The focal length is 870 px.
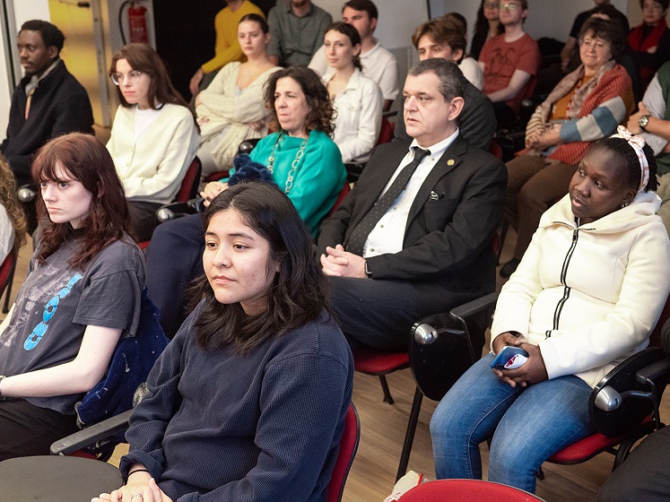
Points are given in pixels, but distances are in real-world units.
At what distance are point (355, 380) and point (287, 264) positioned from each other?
5.51 ft

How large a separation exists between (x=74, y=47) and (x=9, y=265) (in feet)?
15.6

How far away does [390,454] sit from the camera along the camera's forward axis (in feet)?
9.38

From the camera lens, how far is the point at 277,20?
19.4 feet

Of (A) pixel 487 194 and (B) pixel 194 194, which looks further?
(B) pixel 194 194

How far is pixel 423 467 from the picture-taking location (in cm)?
278

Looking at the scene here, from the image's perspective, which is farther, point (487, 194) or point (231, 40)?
point (231, 40)

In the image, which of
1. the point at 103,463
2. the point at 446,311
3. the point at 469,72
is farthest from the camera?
the point at 469,72

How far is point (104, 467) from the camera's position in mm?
1744

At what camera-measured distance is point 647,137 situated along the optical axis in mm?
3655

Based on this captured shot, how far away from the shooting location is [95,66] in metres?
6.95

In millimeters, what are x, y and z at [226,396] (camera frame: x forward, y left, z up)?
(1760, 219, -294)

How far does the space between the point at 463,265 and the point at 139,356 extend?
43.2 inches

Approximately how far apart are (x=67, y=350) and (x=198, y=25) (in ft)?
19.6

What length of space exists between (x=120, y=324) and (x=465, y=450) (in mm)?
931

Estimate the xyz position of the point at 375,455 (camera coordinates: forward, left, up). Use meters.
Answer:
(2.85, -0.13, -0.68)

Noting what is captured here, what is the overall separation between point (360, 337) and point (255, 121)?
2303mm

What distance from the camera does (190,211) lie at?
11.7 feet

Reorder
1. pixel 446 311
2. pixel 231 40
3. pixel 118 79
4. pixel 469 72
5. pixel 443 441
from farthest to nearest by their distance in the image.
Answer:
1. pixel 231 40
2. pixel 469 72
3. pixel 118 79
4. pixel 446 311
5. pixel 443 441

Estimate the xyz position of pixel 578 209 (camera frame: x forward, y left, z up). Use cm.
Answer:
(238, -67, 12)

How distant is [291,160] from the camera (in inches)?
130

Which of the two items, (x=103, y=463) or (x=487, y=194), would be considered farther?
(x=487, y=194)

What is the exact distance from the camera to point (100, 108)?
6906mm
